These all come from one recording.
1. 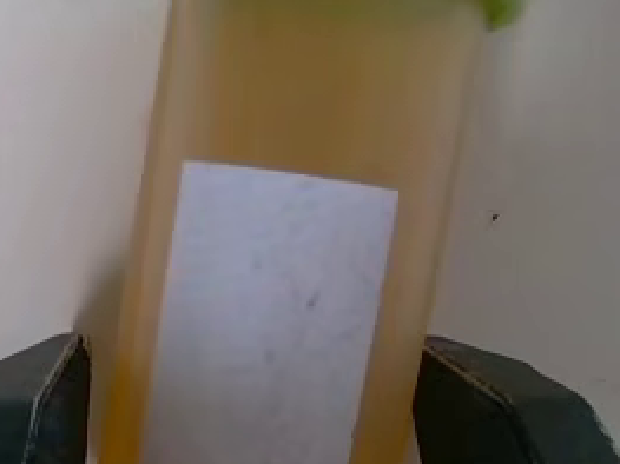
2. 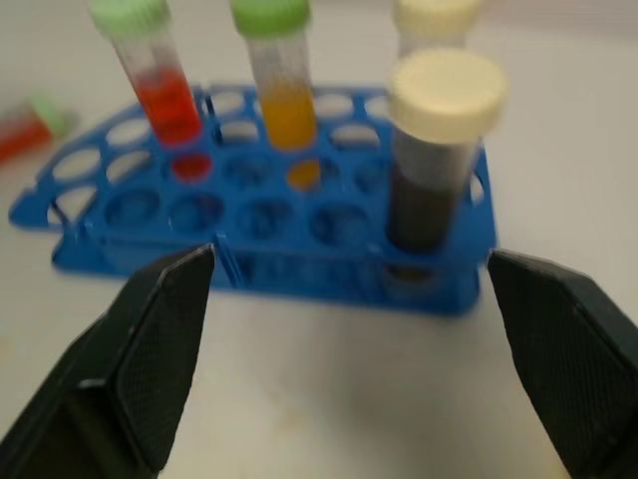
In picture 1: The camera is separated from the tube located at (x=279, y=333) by 3 in.
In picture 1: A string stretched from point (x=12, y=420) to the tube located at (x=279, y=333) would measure 1 in.
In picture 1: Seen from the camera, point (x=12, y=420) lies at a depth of 3 in.
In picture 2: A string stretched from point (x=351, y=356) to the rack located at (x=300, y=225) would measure 3 in.
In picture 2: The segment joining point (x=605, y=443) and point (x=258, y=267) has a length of 6 in.
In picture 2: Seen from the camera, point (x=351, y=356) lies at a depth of 8 in.
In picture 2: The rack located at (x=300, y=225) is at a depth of 8 in.
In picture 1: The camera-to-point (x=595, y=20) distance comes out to 4 in.
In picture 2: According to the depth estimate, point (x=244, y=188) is 9 in from the camera.
